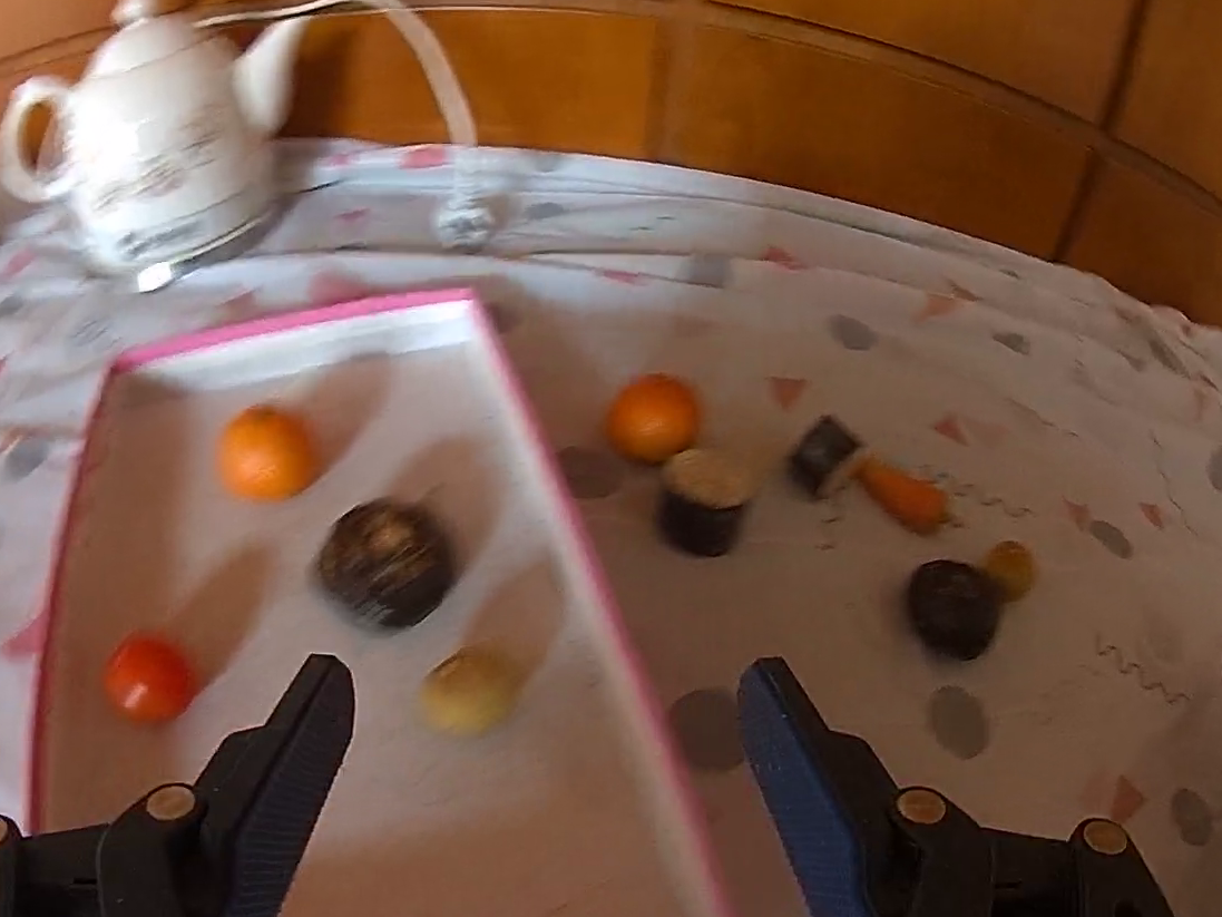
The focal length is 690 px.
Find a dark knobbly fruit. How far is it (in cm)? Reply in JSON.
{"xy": [385, 563], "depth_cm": 21.5}
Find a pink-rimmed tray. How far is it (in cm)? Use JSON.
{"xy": [617, 676], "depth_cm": 20.0}
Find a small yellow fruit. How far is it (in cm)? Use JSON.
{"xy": [1009, 565], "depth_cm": 24.5}
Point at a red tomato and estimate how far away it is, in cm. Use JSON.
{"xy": [149, 680], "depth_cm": 18.1}
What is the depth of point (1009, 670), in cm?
22.7
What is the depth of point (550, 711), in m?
0.207
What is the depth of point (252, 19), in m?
0.403
